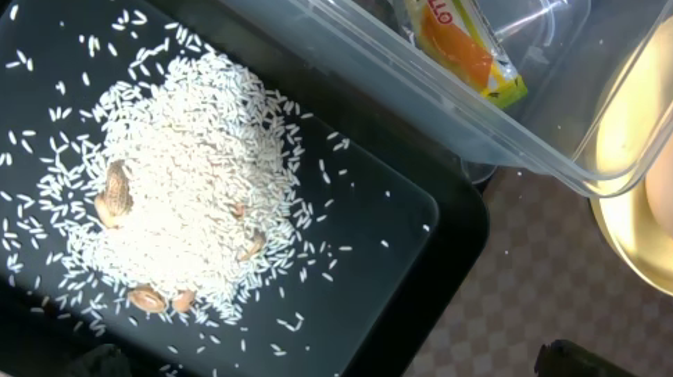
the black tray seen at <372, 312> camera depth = 11 inches
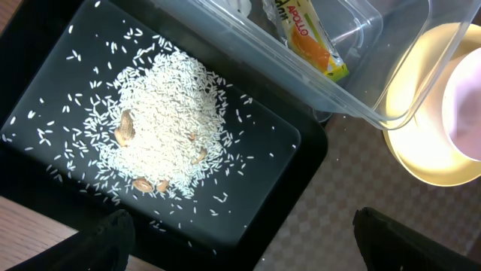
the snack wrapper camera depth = 9 inches
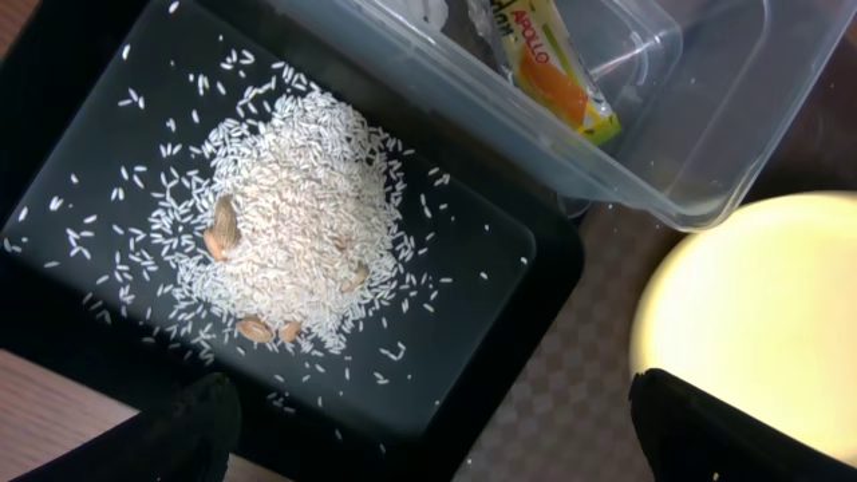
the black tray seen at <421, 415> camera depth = 10 inches
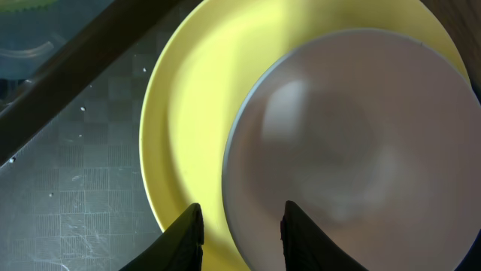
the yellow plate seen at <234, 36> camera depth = 5 inches
